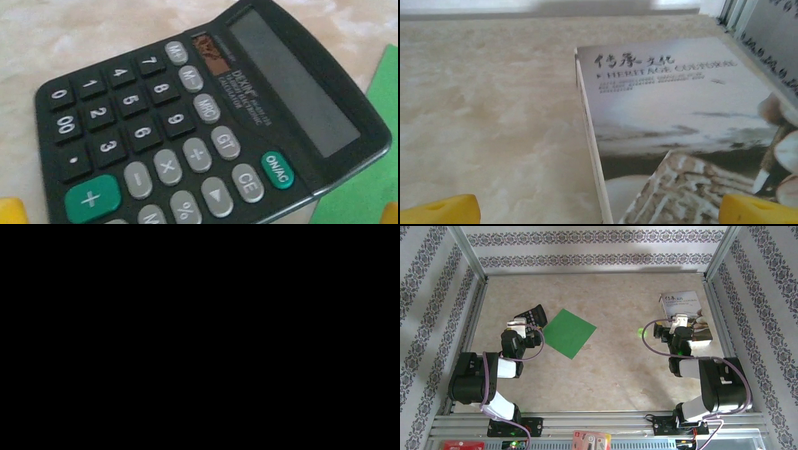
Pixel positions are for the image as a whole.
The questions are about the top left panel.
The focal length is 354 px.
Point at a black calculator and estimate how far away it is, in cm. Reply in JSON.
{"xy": [198, 140], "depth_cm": 15.9}
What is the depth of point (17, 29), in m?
0.252
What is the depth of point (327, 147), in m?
0.151
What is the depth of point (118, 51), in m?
0.238
